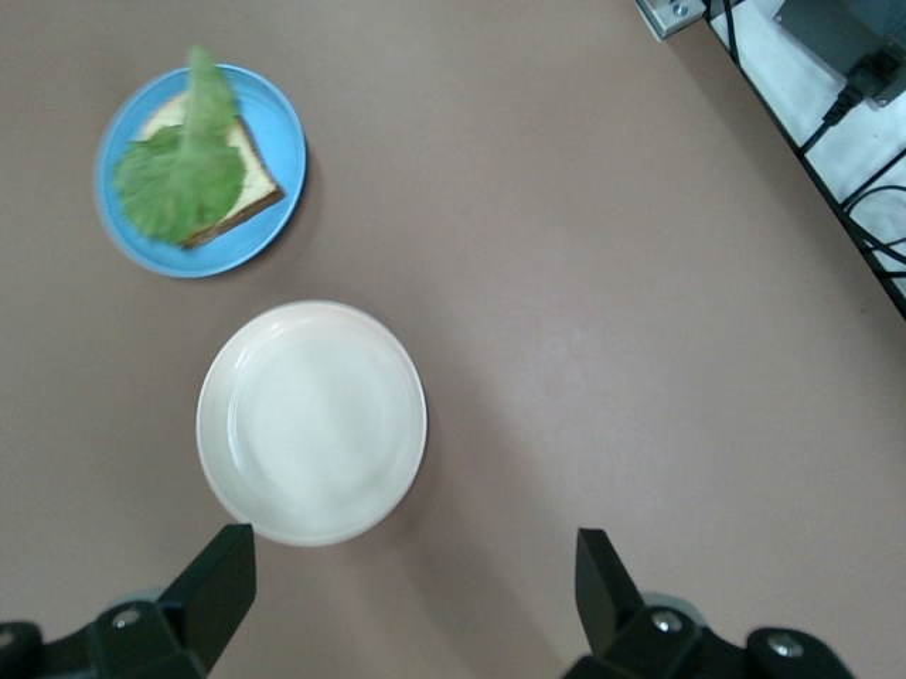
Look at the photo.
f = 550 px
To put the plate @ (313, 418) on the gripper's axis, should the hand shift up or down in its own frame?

down

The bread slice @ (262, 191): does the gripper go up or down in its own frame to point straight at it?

up

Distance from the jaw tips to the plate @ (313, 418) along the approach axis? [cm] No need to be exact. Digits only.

30

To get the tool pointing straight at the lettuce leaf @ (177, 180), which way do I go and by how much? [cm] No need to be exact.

left: 23; up: 16

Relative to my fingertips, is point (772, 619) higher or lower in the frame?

lower

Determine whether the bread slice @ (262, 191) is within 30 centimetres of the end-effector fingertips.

no

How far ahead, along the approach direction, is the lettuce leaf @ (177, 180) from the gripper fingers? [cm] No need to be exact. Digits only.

33

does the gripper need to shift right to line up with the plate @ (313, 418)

no

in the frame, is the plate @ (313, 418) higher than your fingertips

yes

